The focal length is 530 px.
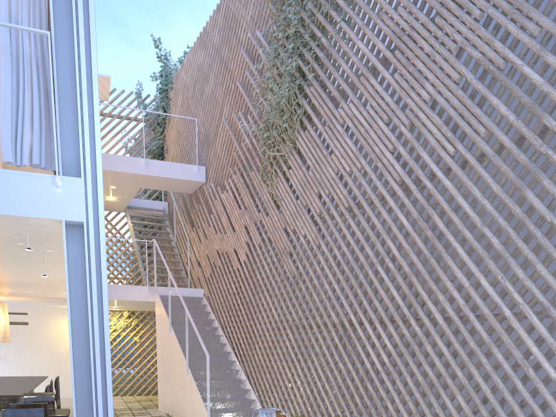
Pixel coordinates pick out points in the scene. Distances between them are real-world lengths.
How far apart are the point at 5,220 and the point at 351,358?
4562mm

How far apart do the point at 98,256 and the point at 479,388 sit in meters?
1.87

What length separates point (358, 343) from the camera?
3408 mm

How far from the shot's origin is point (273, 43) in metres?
4.97

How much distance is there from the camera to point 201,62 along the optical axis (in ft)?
23.2

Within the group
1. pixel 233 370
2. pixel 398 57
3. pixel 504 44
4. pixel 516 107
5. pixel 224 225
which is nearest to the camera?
pixel 516 107

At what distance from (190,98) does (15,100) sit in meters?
4.97

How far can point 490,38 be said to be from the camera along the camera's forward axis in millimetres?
2871

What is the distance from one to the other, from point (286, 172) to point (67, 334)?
4415mm

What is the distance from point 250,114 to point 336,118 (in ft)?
5.15

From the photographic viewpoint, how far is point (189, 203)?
7.08 m

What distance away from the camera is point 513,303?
8.05ft

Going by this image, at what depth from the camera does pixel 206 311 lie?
19.5 ft

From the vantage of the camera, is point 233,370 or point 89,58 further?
point 233,370

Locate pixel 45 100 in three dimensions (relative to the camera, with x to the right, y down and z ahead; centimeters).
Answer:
(-94, -39, 254)

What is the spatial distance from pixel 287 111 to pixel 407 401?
252cm

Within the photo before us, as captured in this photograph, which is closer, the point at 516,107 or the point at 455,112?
the point at 516,107

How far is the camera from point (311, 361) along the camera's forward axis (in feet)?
12.9

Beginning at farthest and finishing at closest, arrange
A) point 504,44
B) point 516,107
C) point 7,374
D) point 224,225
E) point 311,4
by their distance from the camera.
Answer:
point 7,374
point 224,225
point 311,4
point 504,44
point 516,107

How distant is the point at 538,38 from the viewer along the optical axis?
4.27 meters

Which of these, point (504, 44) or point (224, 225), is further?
point (224, 225)

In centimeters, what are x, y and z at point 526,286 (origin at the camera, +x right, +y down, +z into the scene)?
(108, 31, 234)

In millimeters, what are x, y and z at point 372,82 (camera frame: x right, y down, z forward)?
(565, -683, 3707)
